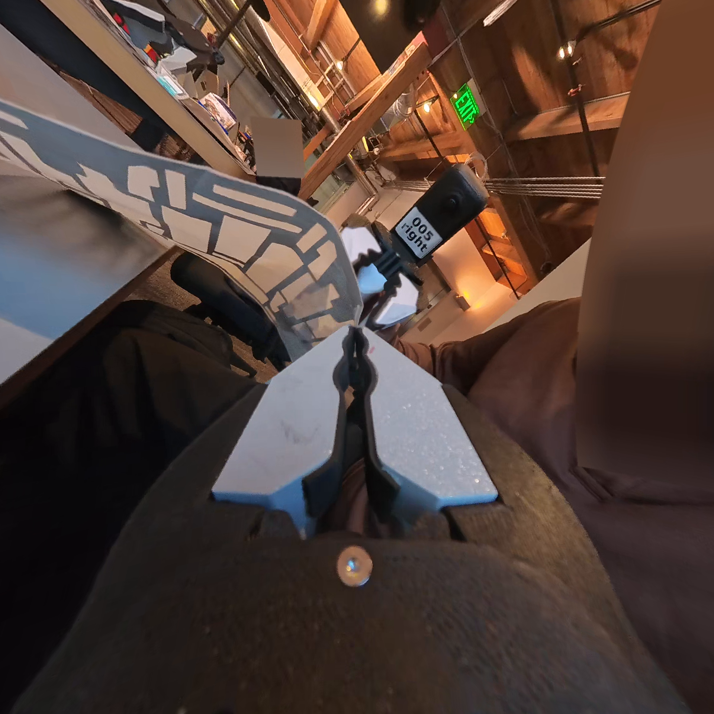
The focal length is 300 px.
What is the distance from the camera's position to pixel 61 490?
0.824 ft

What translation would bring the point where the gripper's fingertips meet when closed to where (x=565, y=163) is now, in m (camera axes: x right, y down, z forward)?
(2.452, -2.262, 3.365)

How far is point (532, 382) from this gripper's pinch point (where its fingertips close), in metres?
0.229

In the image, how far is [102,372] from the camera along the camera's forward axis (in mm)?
288

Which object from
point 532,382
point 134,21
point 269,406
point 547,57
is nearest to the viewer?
point 269,406

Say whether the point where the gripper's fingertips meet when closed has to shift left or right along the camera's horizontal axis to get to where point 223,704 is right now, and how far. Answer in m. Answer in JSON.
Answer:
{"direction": "left", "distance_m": 0.016}

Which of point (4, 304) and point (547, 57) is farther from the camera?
point (547, 57)

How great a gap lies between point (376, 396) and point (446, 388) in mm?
22

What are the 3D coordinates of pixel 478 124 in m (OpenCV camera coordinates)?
(1.429, -2.741, 3.536)

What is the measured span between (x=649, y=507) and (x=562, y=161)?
4.718m

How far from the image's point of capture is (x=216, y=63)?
1.967ft

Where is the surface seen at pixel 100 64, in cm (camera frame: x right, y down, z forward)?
(-32.8, -37.5, 38.4)

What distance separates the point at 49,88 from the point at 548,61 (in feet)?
13.705

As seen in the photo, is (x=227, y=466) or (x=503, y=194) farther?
(x=503, y=194)

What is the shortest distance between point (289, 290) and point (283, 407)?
0.291 feet

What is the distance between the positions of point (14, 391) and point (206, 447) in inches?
2.94

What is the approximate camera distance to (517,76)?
10.497 ft

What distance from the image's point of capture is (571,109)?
2.943 metres

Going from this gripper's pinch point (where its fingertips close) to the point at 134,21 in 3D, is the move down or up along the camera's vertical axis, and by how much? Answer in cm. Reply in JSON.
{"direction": "up", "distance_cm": 57.4}

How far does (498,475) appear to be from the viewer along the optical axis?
0.224 feet

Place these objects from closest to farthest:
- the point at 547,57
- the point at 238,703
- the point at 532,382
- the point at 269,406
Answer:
1. the point at 238,703
2. the point at 269,406
3. the point at 532,382
4. the point at 547,57

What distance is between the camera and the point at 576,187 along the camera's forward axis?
293.4 centimetres

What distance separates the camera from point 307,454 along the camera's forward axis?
0.239ft

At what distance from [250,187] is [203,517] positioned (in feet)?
0.370

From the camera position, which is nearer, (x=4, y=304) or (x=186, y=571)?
(x=186, y=571)

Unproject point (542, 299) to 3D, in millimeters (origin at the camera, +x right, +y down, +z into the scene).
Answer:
(1701, -527, 2749)

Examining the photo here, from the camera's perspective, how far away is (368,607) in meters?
0.045
